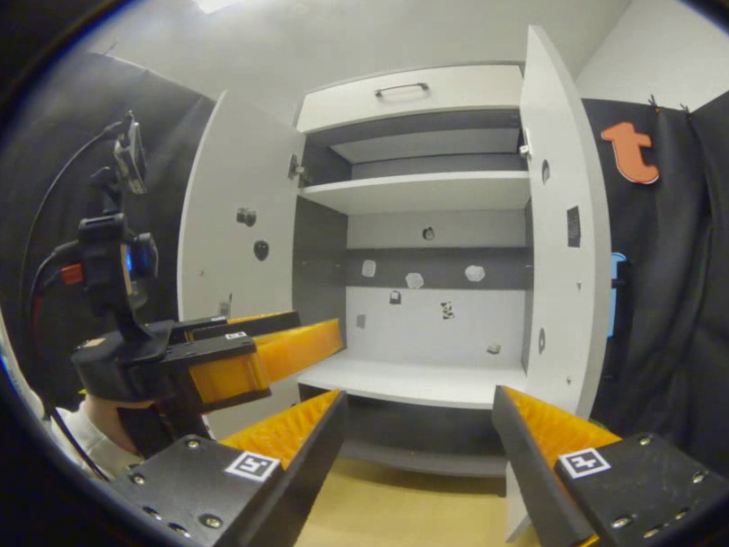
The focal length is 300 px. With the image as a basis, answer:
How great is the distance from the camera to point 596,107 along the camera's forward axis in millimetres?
546

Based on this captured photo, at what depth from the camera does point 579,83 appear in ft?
3.280

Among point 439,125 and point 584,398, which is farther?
point 439,125

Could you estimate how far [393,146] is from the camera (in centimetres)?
68.0

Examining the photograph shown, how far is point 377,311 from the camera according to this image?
0.846 metres

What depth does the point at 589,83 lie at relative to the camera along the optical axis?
0.895m

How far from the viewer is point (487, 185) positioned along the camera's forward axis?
47.1 centimetres

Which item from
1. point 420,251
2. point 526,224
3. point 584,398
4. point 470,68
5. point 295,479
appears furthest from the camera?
point 420,251

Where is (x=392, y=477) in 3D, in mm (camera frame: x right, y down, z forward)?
(44, 669, 636)

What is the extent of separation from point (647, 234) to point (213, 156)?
1.068m

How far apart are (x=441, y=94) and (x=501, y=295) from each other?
0.567 m

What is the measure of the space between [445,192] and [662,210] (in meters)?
0.688

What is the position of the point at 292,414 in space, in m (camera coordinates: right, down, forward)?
(-0.038, 0.076, 0.121)

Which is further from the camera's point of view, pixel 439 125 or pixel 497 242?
pixel 497 242

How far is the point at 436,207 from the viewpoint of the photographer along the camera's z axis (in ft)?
2.311

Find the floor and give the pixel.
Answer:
(399, 517)

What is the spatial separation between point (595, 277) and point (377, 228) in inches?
27.80

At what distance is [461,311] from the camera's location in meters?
0.732
